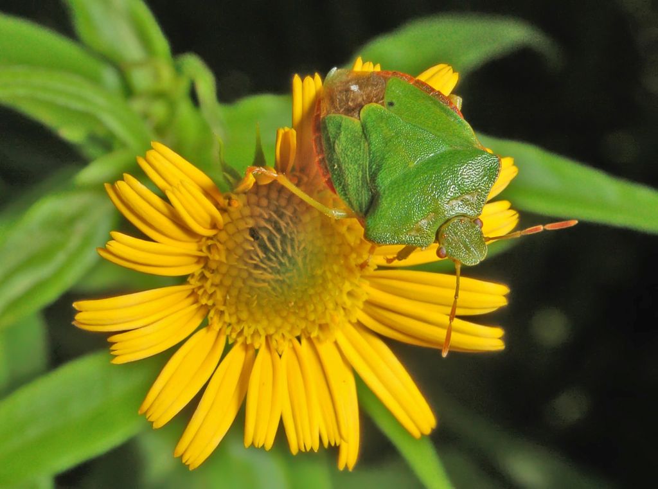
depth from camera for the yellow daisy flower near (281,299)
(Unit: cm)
Roughly 5.9 centimetres

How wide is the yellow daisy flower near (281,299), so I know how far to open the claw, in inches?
Roughly 1.0 inches

